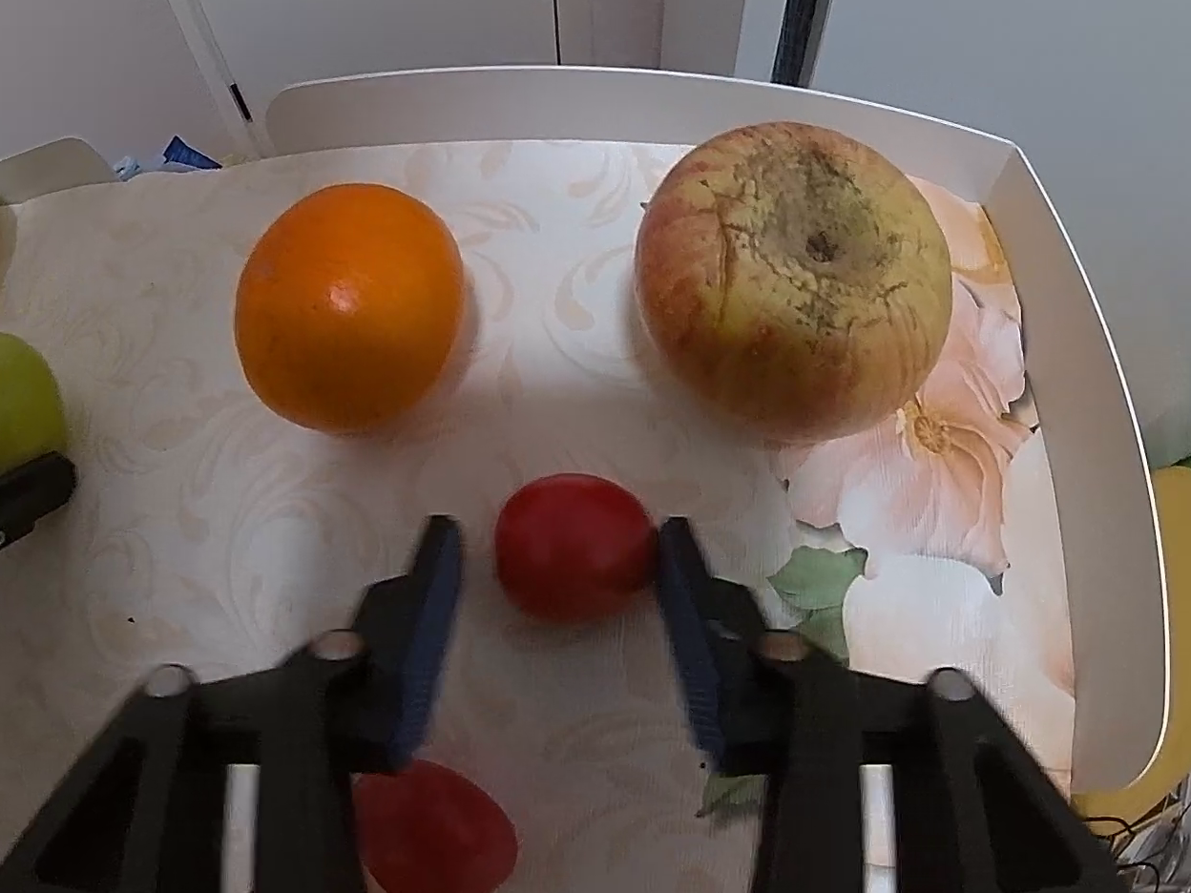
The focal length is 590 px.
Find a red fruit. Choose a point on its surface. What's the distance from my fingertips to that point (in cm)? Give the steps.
Where the fingertips would meet: at (557, 548), depth ≈ 12.9 cm
Red fruit: at (575, 547), depth ≈ 10.4 cm
Ahead = object depth − fingertip depth = 10.4 − 12.9 = -2.5 cm
Right of the fingertips ≈ 0.3 cm
Down from the fingertips ≈ -0.7 cm
Straight-line distance = √(ahead² + right² + down²) = √((-2.5)² + 0.3² + (-0.7)²) = 2.6 cm
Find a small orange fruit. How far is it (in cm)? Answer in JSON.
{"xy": [352, 289], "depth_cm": 11.3}
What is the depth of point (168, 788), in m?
0.042
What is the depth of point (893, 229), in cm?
9.8
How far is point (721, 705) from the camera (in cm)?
6.5
